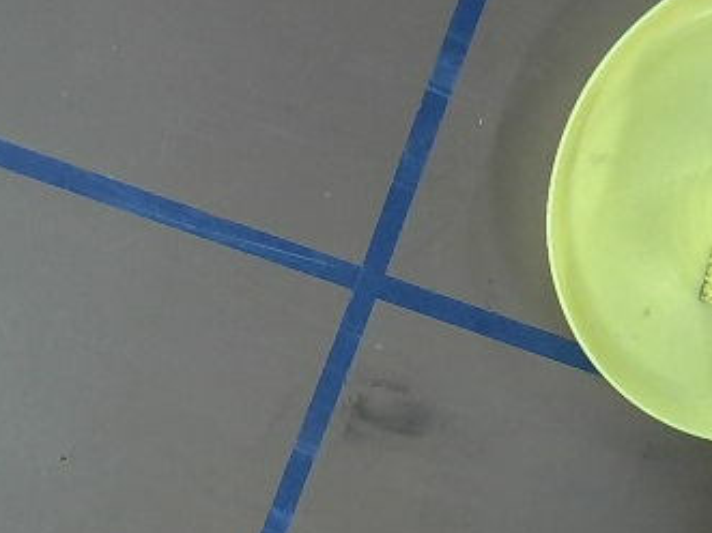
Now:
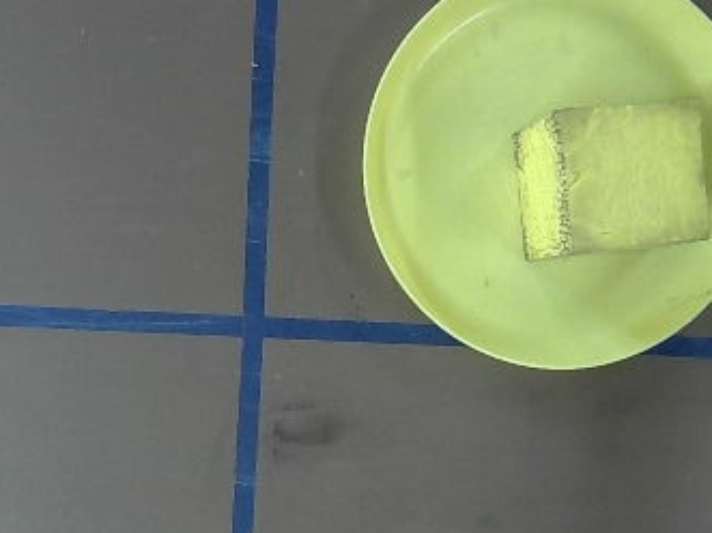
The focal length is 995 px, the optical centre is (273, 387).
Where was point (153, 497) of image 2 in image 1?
[199, 437]
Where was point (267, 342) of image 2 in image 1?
[379, 305]
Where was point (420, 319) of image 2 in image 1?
[559, 329]
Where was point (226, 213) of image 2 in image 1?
[380, 143]
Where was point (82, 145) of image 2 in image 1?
[239, 10]
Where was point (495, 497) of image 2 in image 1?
out of view
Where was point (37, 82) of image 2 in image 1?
out of view
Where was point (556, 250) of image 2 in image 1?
out of view
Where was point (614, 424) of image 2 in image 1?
out of view
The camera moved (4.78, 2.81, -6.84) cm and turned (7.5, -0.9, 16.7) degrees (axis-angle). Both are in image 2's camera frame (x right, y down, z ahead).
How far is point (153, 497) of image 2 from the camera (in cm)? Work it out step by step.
Match in image 1: (199, 437)
Lens distortion: small
Corrected for the turn = (199, 437) rotated by (-7.5, 0.9, -16.7) degrees = (250, 585)
Shift in x = 250 − 153 = 97 px
Pixels from centre = 250 − 273 = -23 px
Depth = (focal length × move right − pixels from centre × move ahead) ÷ shift = (995 × 4.78 − (-23) × (-6.84)) ÷ 97 = (4756.1 − 157.32) ÷ 97 = 4598.78 ÷ 97 = 47.4 cm
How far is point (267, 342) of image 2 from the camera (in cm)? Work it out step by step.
Match in image 1: (379, 305)
Lens distortion: small
Corrected for the turn = (379, 305) rotated by (-7.5, 0.9, -16.7) degrees = (385, 404)
Shift in x = 385 − 267 = 118 px
Pixels from centre = 385 − 273 = 112 px
Depth = (focal length × move right − pixels from centre × move ahead) ÷ shift = (995 × 4.78 − 112 × (-6.84)) ÷ 118 = (4756.1 − (-766.08)) ÷ 118 = 5522.18 ÷ 118 = 46.8 cm
